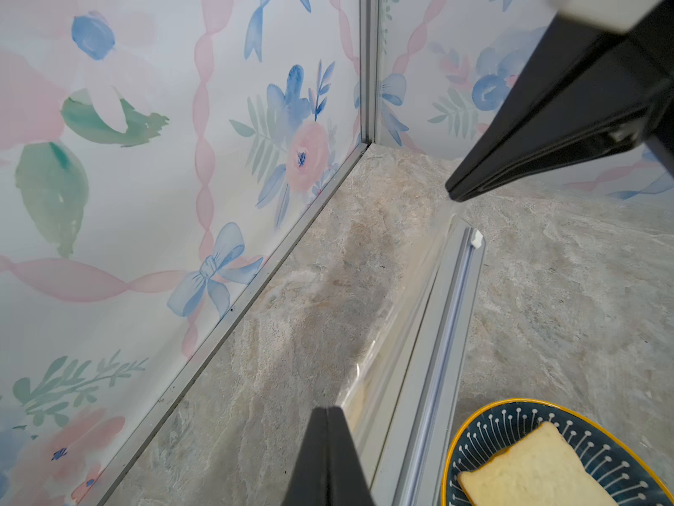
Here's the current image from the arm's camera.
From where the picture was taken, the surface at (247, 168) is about 41.0 cm away.
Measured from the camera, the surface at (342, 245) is 50.3 cm away.
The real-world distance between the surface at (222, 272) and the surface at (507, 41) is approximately 59.7 cm.
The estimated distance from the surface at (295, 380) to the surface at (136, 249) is 23.9 cm.
